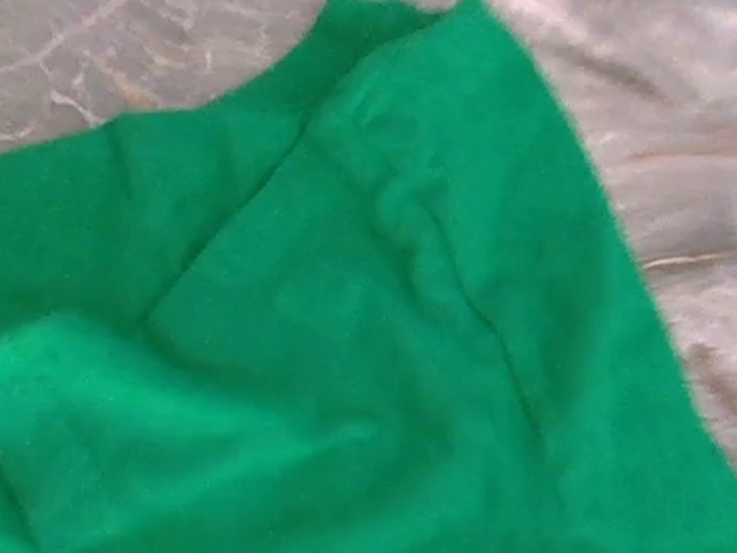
Question: For this image, determine the depth of the surface at (576, 32).
a) 1.496 metres
b) 3.154 metres
c) 0.337 metres
d) 0.710 metres
Answer: c

Question: For this image, determine the depth of the green t-shirt at pixel (371, 329).
a) 0.560 metres
b) 2.637 metres
c) 0.258 metres
d) 1.215 metres
Answer: c

Question: For this image, determine the depth of the surface at (91, 183).
a) 0.516 metres
b) 0.246 metres
c) 0.117 metres
Answer: b

Question: For this image, determine the depth of the surface at (455, 101).
a) 0.135 metres
b) 0.288 metres
Answer: b

Question: For this image, determine the depth of the surface at (15, 101).
a) 0.517 metres
b) 0.251 metres
Answer: b

Question: For this image, determine the depth of the surface at (403, 279).
a) 0.401 metres
b) 0.179 metres
c) 0.268 metres
Answer: c

